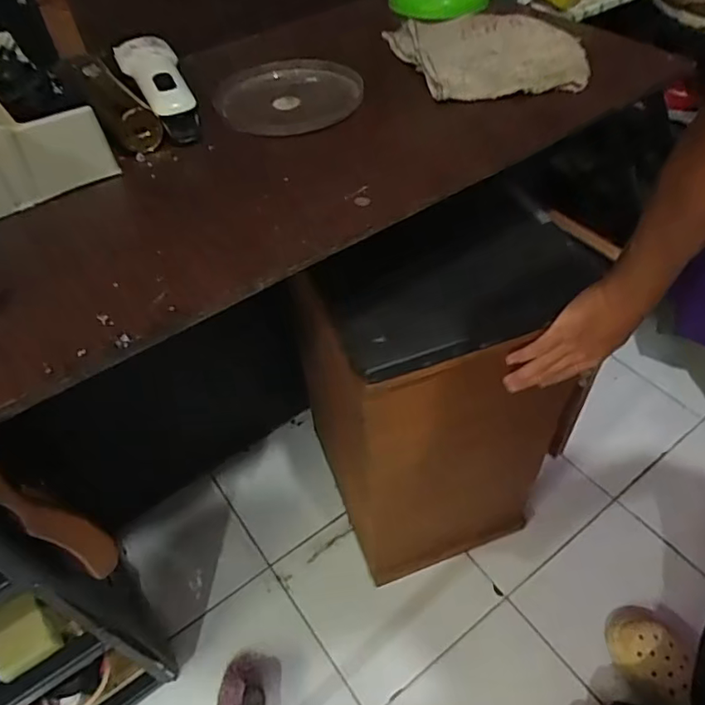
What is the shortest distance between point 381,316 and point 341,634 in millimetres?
628

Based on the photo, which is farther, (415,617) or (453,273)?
(415,617)

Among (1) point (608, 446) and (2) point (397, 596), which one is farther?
(1) point (608, 446)

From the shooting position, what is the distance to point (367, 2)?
27.83 inches

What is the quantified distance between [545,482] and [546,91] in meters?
0.774

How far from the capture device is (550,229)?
0.649 metres

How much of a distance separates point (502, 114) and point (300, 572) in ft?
2.721

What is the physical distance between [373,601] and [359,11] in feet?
2.967

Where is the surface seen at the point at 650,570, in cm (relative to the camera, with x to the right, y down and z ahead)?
(51.8, 37.8, 96.9)

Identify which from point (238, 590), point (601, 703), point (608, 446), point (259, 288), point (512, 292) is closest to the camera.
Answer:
point (259, 288)

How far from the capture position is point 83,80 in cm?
49.8

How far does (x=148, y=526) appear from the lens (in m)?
1.088

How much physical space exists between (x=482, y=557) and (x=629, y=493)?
1.045ft

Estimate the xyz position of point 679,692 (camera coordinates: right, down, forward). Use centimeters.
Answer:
(46.6, 48.3, 79.4)

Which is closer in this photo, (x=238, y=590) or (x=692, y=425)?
(x=238, y=590)

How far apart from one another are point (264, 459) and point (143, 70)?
0.801 m

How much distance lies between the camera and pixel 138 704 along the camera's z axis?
85.9 centimetres

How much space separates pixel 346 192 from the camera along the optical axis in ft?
1.342

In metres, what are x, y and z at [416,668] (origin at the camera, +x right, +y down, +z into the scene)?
(0.103, 0.507, 0.897)

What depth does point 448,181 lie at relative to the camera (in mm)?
421

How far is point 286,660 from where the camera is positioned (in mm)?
908

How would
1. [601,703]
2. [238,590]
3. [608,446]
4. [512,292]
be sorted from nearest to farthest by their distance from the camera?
1. [512,292]
2. [601,703]
3. [238,590]
4. [608,446]

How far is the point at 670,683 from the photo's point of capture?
2.644 ft
